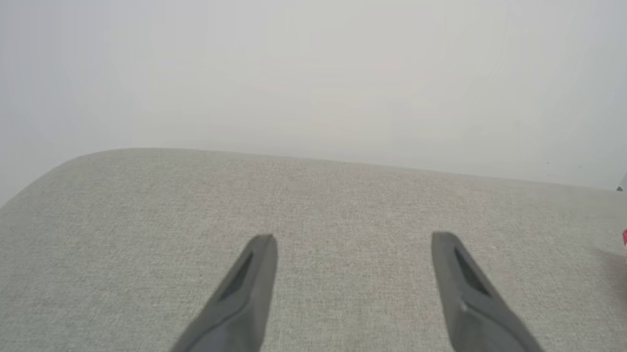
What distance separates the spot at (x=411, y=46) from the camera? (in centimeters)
The spot at (x=411, y=46) sits about 58.6 cm away.
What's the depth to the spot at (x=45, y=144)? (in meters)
Close to 0.713 m.
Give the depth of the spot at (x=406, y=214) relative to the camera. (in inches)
Estimated at 14.6 in.
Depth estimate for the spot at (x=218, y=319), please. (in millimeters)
Around 76 mm.
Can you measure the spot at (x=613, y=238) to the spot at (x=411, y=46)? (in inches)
I get 15.2 in.
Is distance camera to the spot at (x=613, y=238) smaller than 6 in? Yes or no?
no
